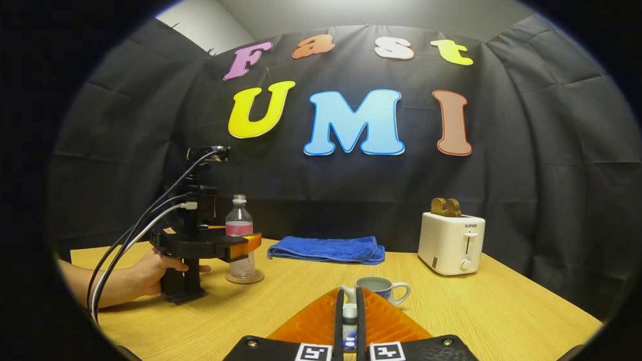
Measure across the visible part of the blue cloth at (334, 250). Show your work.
Physical span ≈ 37.0 cm
Opposite edges: (267, 250), (385, 250)
Span in the image = 385 - 267 = 118 px
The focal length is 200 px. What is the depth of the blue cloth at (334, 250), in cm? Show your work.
Depth = focal length * physical span / span in the image = 200 * 37.0 / 118 = 62.7 cm
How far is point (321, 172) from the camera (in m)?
0.699
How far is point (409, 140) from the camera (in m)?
0.658
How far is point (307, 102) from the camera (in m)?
0.698
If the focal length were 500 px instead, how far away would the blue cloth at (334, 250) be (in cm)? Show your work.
Depth = focal length * physical span / span in the image = 500 * 37.0 / 118 = 156.8 cm
